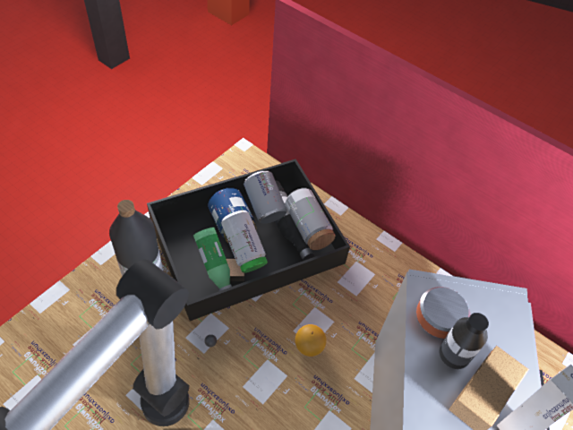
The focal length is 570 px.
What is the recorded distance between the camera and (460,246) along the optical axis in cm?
150.6

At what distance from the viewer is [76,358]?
2.530ft

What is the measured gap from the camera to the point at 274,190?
1360mm

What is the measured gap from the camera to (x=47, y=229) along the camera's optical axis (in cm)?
230.7

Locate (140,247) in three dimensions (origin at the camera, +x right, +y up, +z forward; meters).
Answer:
(-0.287, -0.064, 1.115)

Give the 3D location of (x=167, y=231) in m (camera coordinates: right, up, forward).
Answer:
(-0.295, -0.041, 1.416)

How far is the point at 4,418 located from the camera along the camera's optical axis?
2.412 ft

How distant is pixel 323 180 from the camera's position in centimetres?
172.4

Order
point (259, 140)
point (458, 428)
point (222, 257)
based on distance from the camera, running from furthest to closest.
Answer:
point (259, 140) > point (222, 257) > point (458, 428)

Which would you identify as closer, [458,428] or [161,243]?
[458,428]

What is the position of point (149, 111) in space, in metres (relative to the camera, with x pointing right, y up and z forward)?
(-0.666, 0.501, 2.761)

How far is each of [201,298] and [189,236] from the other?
23.2cm

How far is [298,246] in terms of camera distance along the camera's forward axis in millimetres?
1368

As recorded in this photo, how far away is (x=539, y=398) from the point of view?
759 millimetres

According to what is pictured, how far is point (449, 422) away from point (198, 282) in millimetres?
669

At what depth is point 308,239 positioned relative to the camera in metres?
1.32

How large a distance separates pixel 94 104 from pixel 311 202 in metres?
1.81

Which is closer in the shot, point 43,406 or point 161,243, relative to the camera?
point 43,406

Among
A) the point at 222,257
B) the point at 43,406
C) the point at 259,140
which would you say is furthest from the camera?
the point at 259,140

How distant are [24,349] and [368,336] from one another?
2.443 ft

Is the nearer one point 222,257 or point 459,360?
point 459,360

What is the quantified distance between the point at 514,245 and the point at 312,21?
73.0 centimetres

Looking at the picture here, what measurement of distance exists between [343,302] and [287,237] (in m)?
0.21
